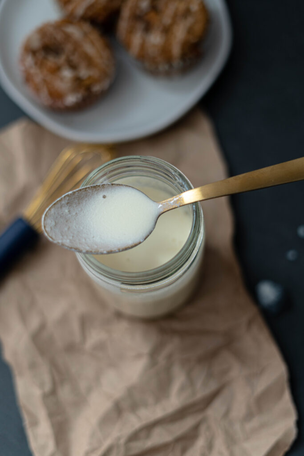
Is the jar rim at x=173, y=261 small enough across to fit a 5 centimeters opening? True or false?
false
Which is closer to where the photo was taken from, the baked muffin at x=67, y=63 or the jar rim at x=173, y=261?
That would be the jar rim.
How wide must the gripper open to fit around the baked muffin at x=67, y=63?
7.1 centimeters, roughly.
